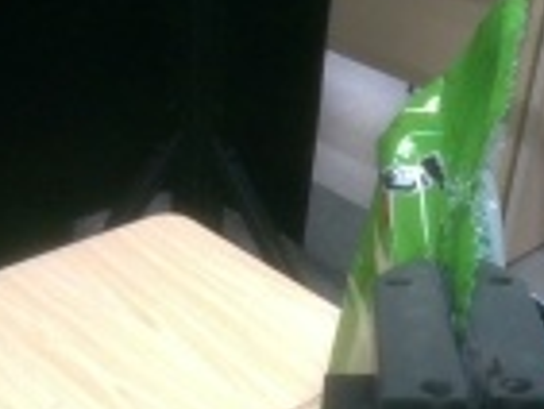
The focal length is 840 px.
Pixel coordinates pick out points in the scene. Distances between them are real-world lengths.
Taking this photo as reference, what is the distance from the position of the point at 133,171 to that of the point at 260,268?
99.4cm

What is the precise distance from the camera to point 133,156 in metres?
1.590

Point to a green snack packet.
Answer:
(437, 156)

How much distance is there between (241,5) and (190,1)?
0.279ft

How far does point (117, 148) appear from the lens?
1560 millimetres

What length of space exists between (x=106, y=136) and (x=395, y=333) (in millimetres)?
1480

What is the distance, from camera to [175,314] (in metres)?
0.588

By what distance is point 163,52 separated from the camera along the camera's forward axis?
5.118 feet

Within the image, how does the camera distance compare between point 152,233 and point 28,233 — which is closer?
point 152,233

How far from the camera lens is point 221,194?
1.645m

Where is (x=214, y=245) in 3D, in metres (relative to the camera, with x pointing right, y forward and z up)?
(-0.044, 0.672, -0.033)

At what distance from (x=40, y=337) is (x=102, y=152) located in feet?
3.309

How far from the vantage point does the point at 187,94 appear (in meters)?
1.570

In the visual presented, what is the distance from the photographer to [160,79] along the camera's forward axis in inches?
61.93

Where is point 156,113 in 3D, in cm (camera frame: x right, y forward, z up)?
(-20.7, 159.6, 16.3)

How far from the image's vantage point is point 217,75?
156.1cm
